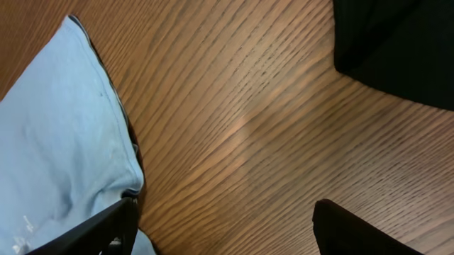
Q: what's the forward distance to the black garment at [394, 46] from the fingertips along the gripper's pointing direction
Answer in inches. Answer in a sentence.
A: Counting only the direction the gripper points, the black garment at [394, 46] is ahead of the jaw tips by 3.8 in.
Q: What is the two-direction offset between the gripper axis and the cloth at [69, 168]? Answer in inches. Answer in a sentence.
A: In the gripper frame, pointing the fingers straight at the cloth at [69, 168] calls for a shift of 7.8 in left and 3.8 in down.
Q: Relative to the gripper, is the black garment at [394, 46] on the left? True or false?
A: false
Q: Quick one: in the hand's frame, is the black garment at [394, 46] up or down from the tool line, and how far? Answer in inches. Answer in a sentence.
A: In the gripper frame, the vertical correction needed to align with the black garment at [394, 46] is 2.2 in up.
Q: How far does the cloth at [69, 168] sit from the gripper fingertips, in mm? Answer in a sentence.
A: The gap between the jaw tips and the cloth at [69, 168] is about 276 mm.
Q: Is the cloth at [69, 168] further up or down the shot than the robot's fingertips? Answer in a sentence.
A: In the shot, the cloth at [69, 168] appears further up.
